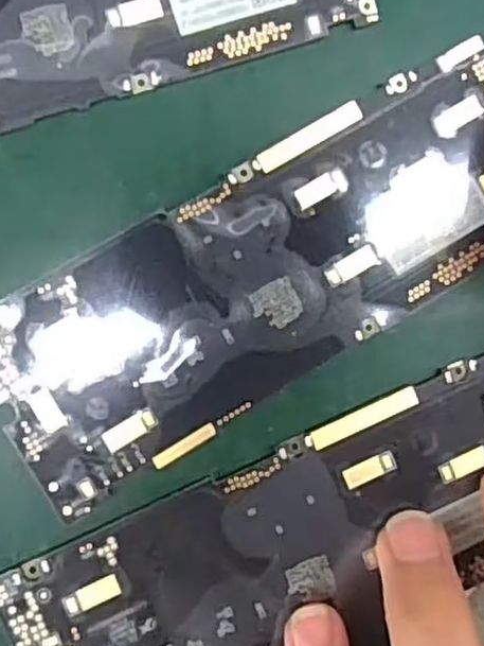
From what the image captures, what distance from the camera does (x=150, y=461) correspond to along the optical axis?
15.5 cm

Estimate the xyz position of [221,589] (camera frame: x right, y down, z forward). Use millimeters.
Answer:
(-4, 55, 158)

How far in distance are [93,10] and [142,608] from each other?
0.397ft

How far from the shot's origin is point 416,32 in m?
0.158

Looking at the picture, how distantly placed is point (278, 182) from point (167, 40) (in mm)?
37

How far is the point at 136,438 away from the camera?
0.155 meters

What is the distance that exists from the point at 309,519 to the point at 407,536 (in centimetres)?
2.0

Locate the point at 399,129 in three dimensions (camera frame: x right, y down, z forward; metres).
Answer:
(0.034, -0.041, 0.155)

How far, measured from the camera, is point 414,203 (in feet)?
0.514

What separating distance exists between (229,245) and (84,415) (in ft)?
0.148

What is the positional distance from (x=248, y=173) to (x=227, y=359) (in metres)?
0.039

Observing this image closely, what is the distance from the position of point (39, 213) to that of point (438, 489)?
0.101 meters

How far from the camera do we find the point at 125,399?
154 mm

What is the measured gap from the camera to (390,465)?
0.522ft

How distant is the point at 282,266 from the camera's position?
0.155 m

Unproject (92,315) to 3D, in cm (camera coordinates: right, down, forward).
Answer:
(-3.0, -0.2, 15.3)

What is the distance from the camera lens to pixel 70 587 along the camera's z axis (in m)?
0.155

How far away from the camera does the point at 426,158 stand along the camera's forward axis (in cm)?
15.7
